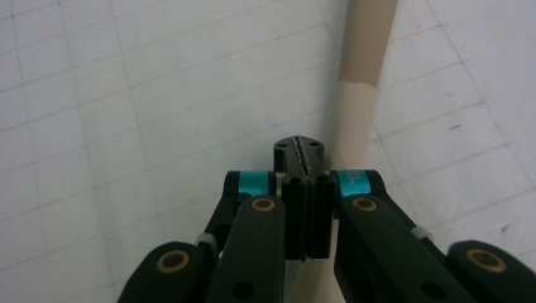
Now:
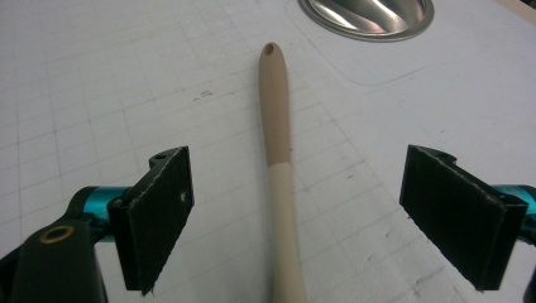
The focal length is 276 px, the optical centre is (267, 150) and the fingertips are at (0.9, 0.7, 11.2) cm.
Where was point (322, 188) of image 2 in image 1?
[405, 140]
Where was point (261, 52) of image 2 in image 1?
out of view
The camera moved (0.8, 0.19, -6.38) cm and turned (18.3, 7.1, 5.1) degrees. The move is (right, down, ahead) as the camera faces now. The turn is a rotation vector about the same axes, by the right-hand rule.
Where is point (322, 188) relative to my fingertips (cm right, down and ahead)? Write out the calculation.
Same point in image 1: (405, 140)
Lens distortion: small
With the camera's turn undone = (405, 140) rotated by (-18.3, -7.1, -5.1) degrees = (371, 218)
Disparity in x = 371 - 322 = 49 px
Pixels from centre = 371 - 267 = 104 px
Depth = (focal length * move right - pixels from centre * move ahead) / disparity = (276 * 0.8 - 104 * (-6.38)) / 49 = (220.8 - (-663.52)) / 49 = 884.32 / 49 = 18.0 cm
Right of the camera = (x - centre x) * depth / focal length = (322 - 267) * 18.0 / 276 = 3.6 cm
Down from the camera = (y - centre y) * depth / focal length = (188 - 150) * 18.0 / 276 = 2.5 cm
From the fingertips = (right, down, depth) - fingertips = (3.6, 2.5, 18.0) - (0.9, 0.7, 11.2) = (2.7, 1.8, 6.8) cm
If I closed now, would that point be between the fingertips? no
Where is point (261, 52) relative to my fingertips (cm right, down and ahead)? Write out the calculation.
Same point in image 1: out of view, so can't triangulate
Depth ≈ 24.9 cm
Right of the camera ≈ -0.6 cm
Down from the camera ≈ -9.0 cm
From the fingertips = (right, down, depth) - fingertips = (-0.6, -9.0, 24.9) - (0.9, 0.7, 11.2) = (-1.5, -9.7, 13.7) cm
If I closed now, would that point be between the fingertips? no
